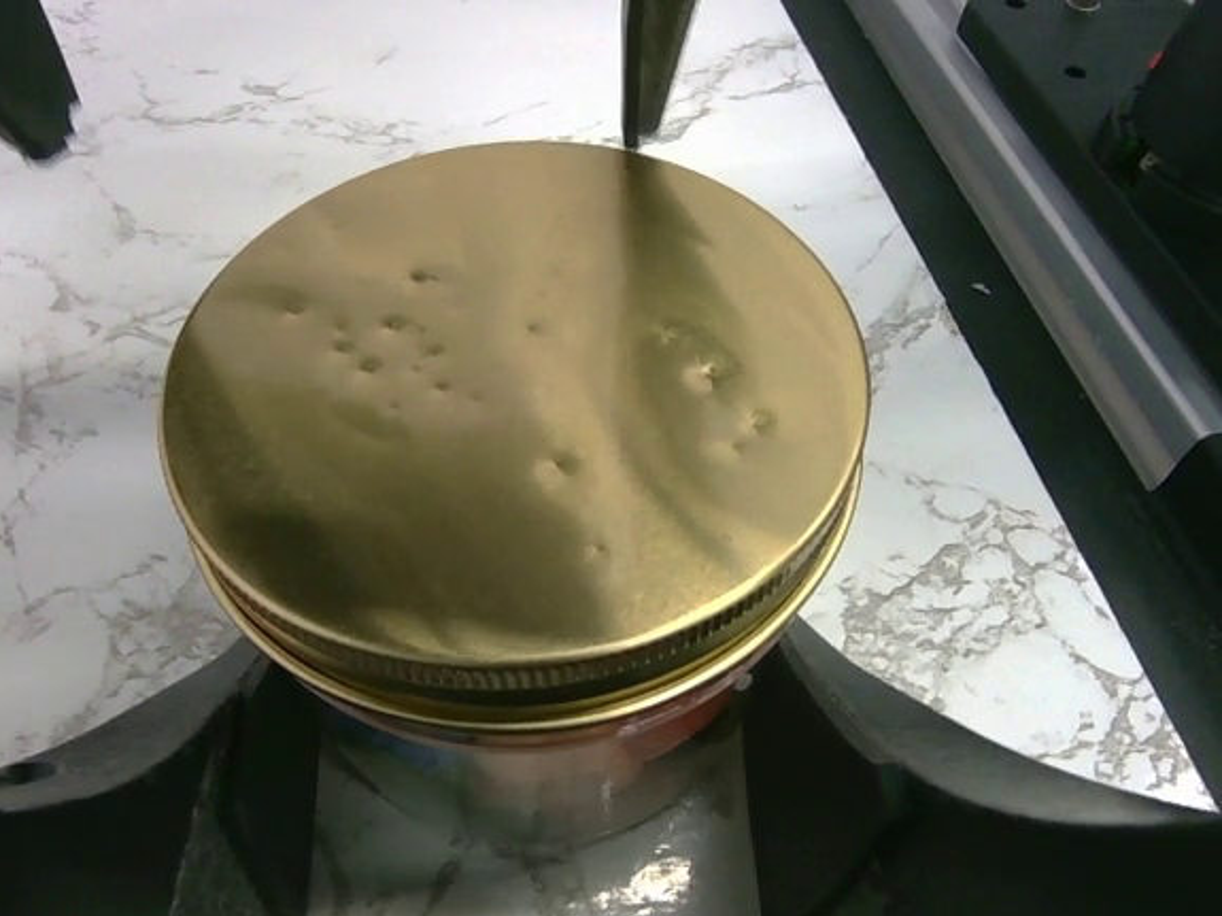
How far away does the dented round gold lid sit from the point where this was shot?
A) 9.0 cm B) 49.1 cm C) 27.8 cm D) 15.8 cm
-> A)
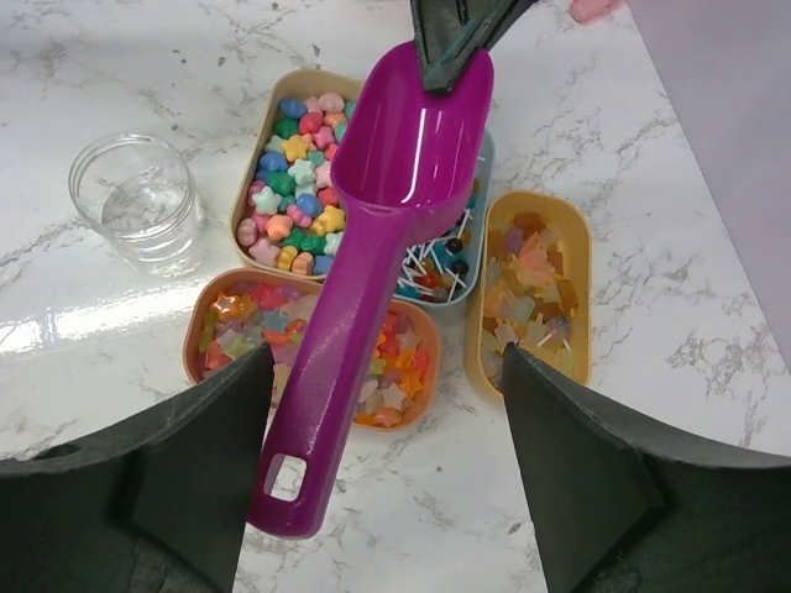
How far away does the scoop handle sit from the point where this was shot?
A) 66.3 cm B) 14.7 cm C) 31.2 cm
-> B)
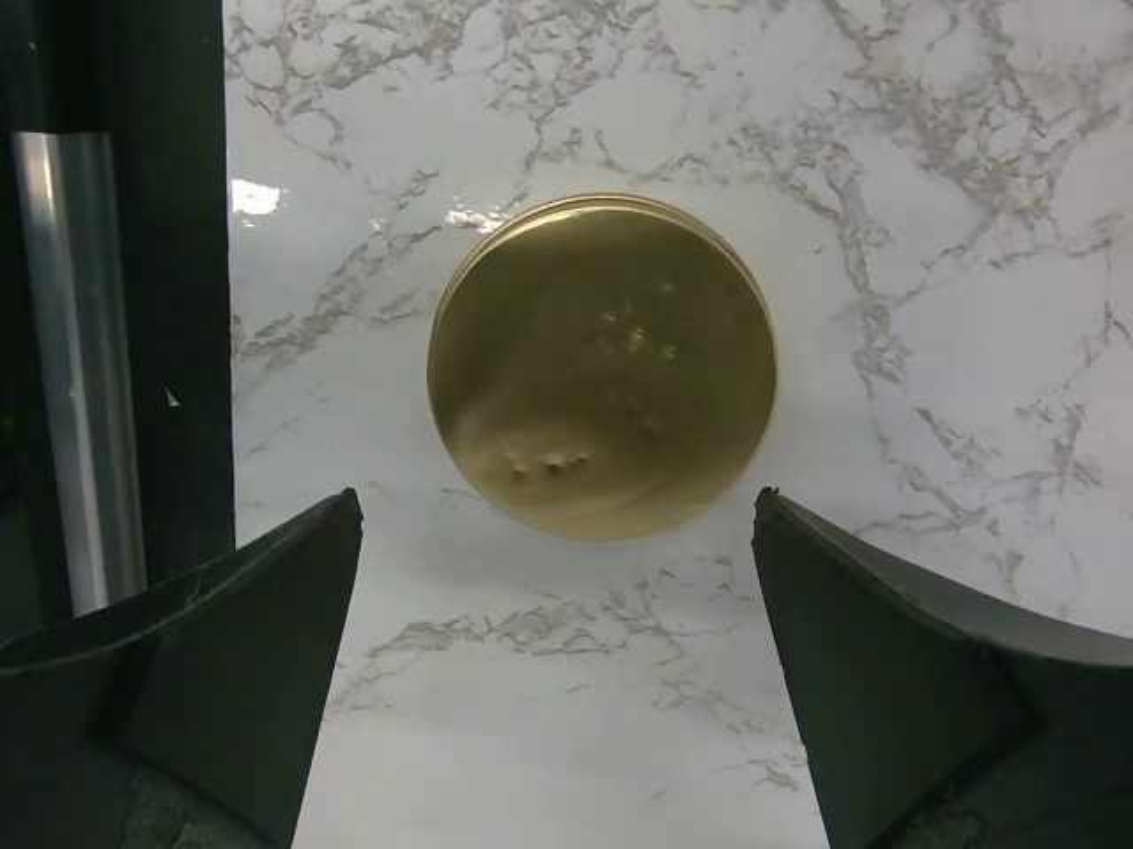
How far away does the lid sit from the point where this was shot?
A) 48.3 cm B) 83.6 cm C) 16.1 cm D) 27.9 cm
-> C)
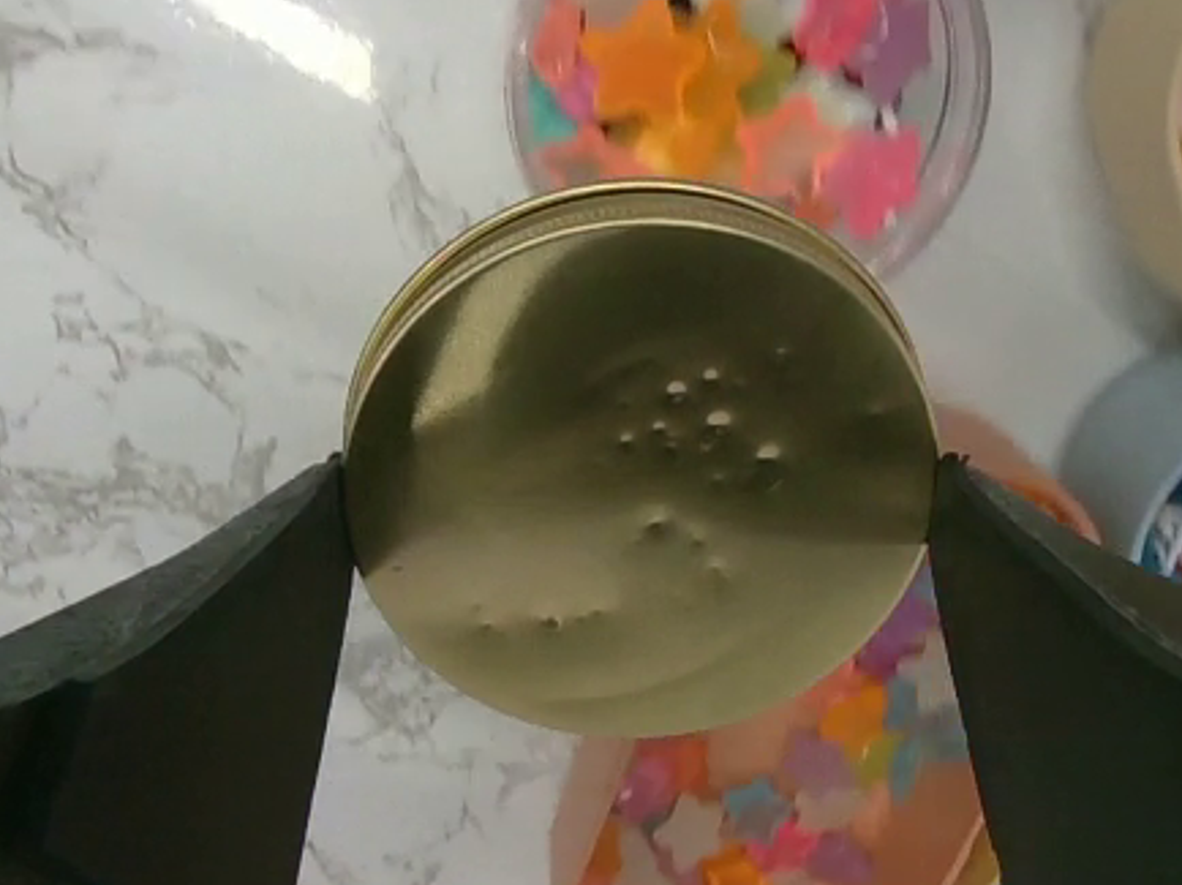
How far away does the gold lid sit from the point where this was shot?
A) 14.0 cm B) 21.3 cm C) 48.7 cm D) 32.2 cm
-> A)
